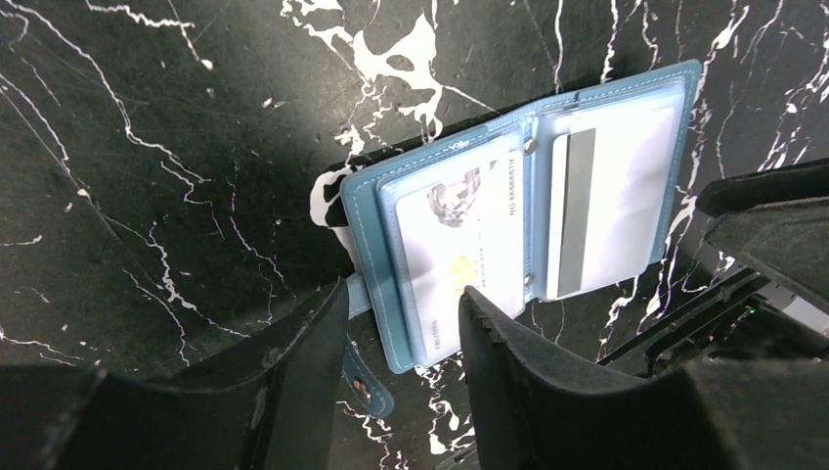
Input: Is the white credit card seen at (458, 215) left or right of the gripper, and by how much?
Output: 0.022 metres right
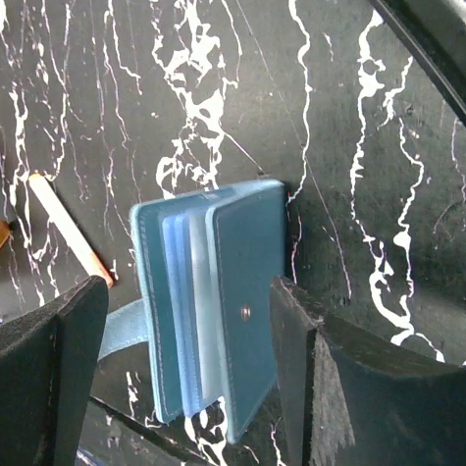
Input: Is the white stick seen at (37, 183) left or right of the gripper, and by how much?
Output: 0.135 metres left
